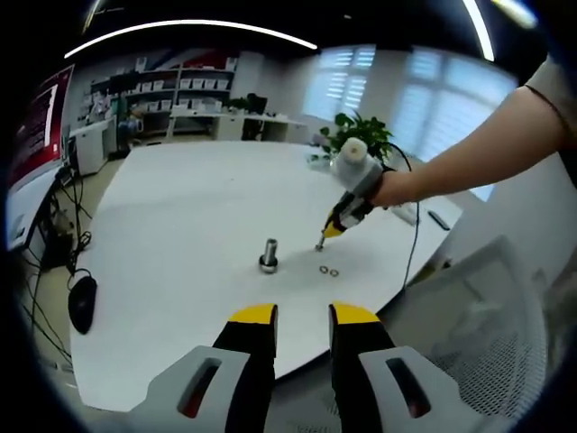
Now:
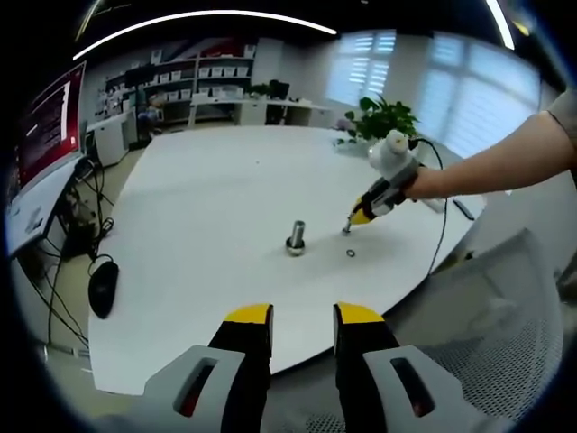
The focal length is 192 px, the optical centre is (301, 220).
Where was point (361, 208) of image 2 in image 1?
[331, 221]
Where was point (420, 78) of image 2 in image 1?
[397, 92]
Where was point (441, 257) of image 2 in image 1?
[416, 268]
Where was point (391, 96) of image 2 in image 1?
[367, 112]
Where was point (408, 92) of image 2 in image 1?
[385, 107]
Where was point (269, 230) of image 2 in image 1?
[242, 247]
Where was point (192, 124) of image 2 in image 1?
[170, 137]
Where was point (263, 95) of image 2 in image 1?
[241, 109]
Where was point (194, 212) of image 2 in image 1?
[169, 228]
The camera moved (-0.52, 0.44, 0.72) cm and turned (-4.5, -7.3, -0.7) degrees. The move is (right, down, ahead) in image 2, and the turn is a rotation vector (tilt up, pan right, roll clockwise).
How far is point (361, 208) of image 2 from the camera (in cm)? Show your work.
Same point in image 1: (331, 221)
Lens distortion: small
Without the rotation = (331, 221) rotated by (4.5, 7.3, 0.7) degrees = (357, 206)
Shift in x = 357 - 361 = -4 px, too small to triangulate
Depth: about 37.1 cm
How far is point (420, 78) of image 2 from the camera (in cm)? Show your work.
Same point in image 1: (397, 92)
Lens distortion: too large to triangulate
Depth: about 185.4 cm
